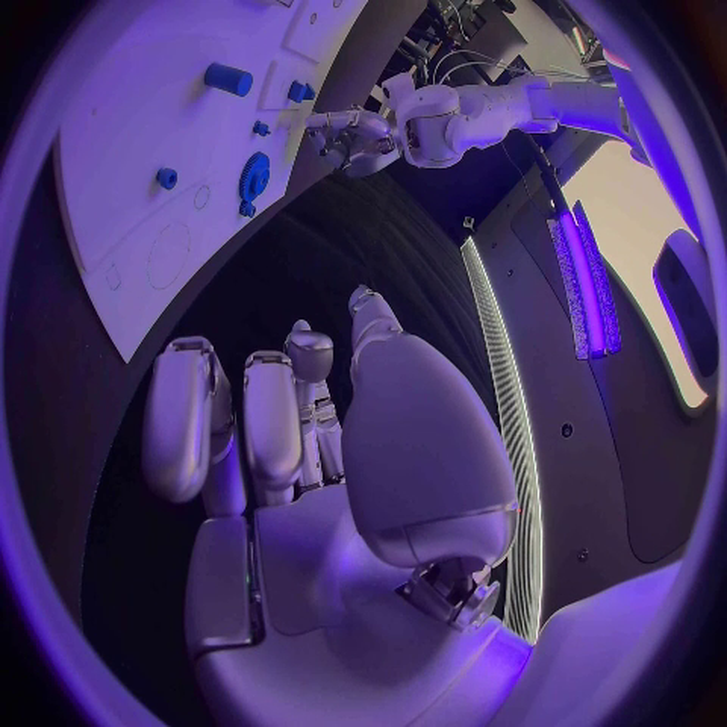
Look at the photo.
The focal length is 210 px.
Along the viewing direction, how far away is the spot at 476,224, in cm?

Maybe 282.5 cm.

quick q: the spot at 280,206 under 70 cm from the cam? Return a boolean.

true

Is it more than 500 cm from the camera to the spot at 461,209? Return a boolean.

false

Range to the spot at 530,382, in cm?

It's about 144.0 cm away.

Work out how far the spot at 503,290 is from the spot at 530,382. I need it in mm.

1066 mm or so.

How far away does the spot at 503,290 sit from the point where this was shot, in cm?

Roughly 204.5 cm from the viewpoint.

